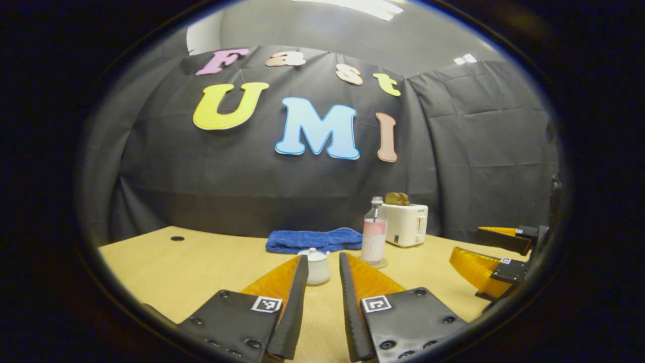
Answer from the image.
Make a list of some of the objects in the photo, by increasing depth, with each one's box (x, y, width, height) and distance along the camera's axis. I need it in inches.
- white ceramic jar: [297, 248, 34, 37]; 11.5 in
- clear bottle: [361, 196, 26, 72]; 14.5 in
- blue towel: [266, 227, 96, 27]; 18.7 in
- white toaster: [382, 204, 46, 43]; 19.4 in
- colorful letter sign: [193, 82, 76, 48]; 21.0 in
- colorful letter sign: [275, 97, 85, 62]; 26.6 in
- colorful letter sign: [376, 112, 22, 50]; 31.3 in
- colorful letter sign: [336, 64, 27, 21]; 31.9 in
- colorful letter sign: [373, 73, 28, 23]; 34.2 in

